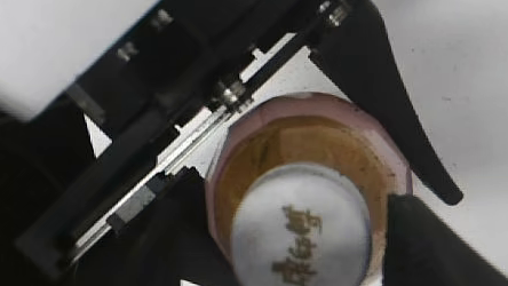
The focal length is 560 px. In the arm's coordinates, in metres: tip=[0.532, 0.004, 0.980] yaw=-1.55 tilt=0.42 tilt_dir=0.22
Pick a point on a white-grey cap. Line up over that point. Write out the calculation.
White-grey cap: pixel (302, 244)
Where the gripper would land: (283, 243)
Gap right in the image ≈ 0.005 m
Gap up in the image ≈ 0.002 m
Image right, in the arm's axes = (cos(yaw), sin(yaw)) = (cos(-1.55), sin(-1.55)) = (0.021, -1.000)
Image up, in the arm's axes = (-sin(yaw), cos(yaw)) = (1.000, 0.021)
Move = gap right × image right + gap up × image up = 0.005 × (0.021, -1.000) + 0.002 × (1.000, 0.021) = (0.002, -0.005) m
New position = tip + move = (0.532, 0.004) + (0.002, -0.005) = (0.534, -0.001) m
Distance to move = √(0.002² + (-0.005)²) = 0.005 m
Lined up before moving (within 0.02 m)? 0.005 < 0.02, so yes
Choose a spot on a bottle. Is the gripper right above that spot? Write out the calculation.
Bottle: pixel (304, 172)
Where the gripper would land: (283, 243)
Gap right in the image ≈ 0.005 m
Gap up in the image ≈ 0.016 m
Image right, in the arm's axes = (cos(yaw), sin(yaw)) = (cos(-1.55), sin(-1.55)) = (0.021, -1.000)
Image up, in the arm's axes = (-sin(yaw), cos(yaw)) = (1.000, 0.021)
Move = gap right × image right + gap up × image up = 0.005 × (0.021, -1.000) + 0.016 × (1.000, 0.021) = (0.016, -0.005) m
New position = tip + move = (0.532, 0.004) + (0.016, -0.005) = (0.548, -0.001) m
Distance to move = √(0.016² + (-0.005)²) = 0.017 m
Lined up (within 0.02 m)? 0.017 < 0.02, so yes
